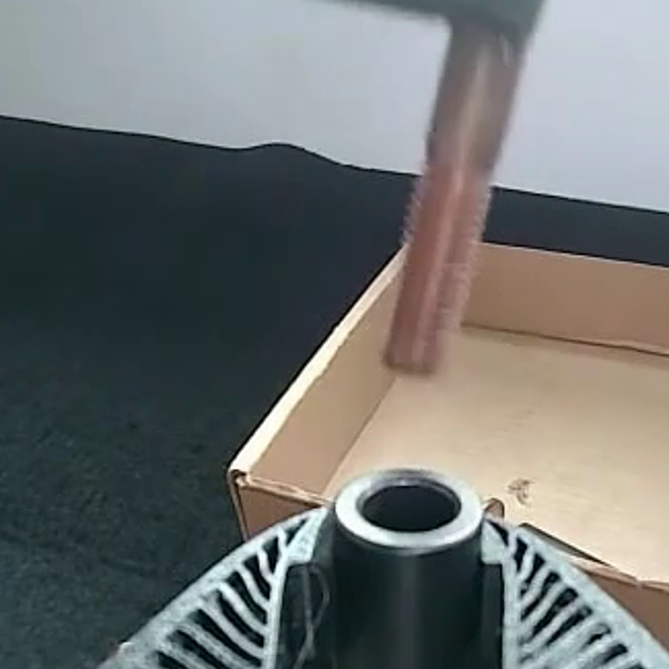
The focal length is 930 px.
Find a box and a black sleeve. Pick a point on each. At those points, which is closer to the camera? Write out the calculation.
Box: at (643, 418), depth ≈ 34.4 cm
Black sleeve: at (400, 630), depth ≈ 11.8 cm
Compare the depths: 11.8 < 34.4
Closer: black sleeve
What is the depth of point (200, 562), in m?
0.295
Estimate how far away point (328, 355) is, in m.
0.310
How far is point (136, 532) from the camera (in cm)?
30.7
